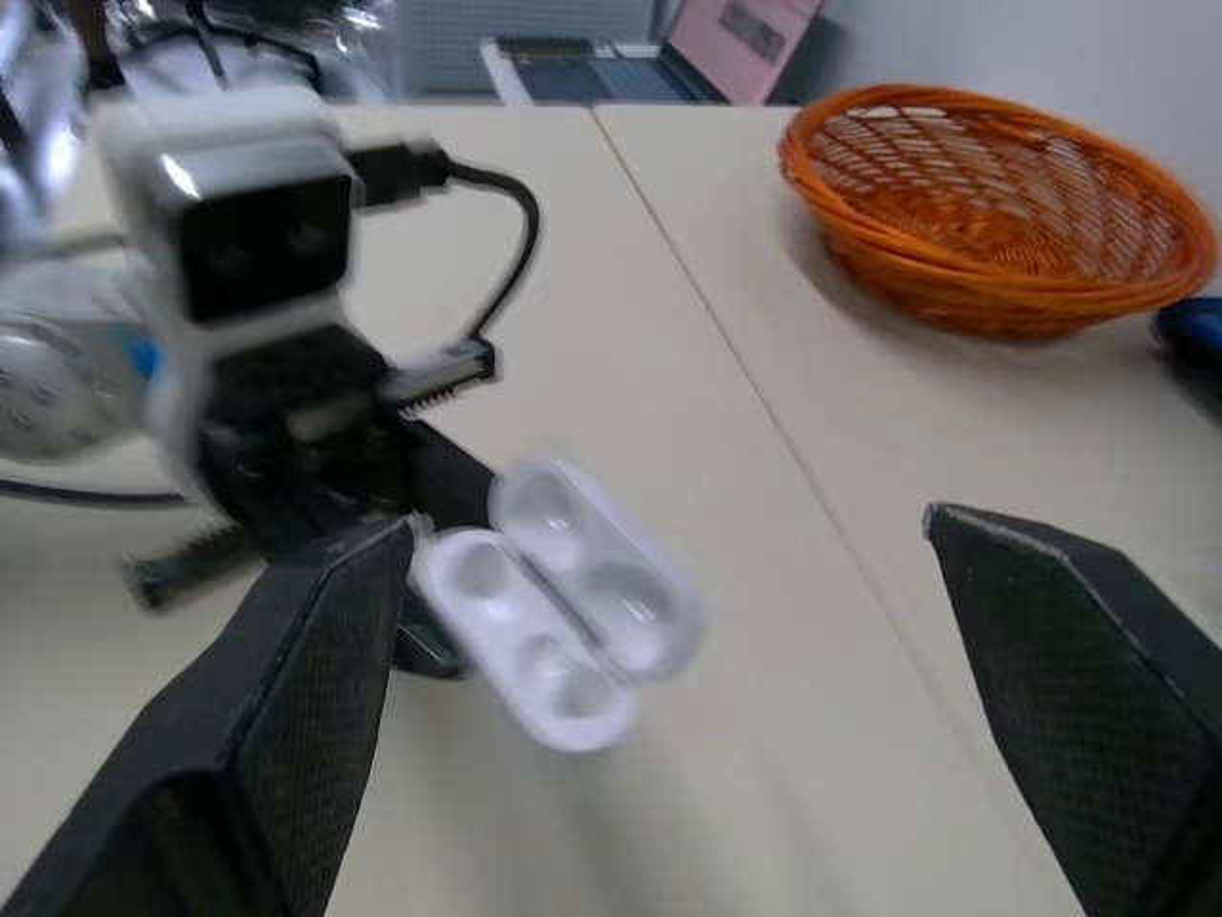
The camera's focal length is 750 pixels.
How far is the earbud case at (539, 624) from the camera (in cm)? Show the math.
Actual size ≈ 4.0 cm
Endpoints: (486, 676), (635, 534)
Apparent size = √((635 - 486)² + (676 - 534)²) = 206 px
Distance = focal length × actual size / apparent size = 750 × 4.0 / 206 = 14.6 cm
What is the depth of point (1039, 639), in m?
0.078
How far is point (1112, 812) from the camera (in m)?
0.067
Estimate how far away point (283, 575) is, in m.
0.076
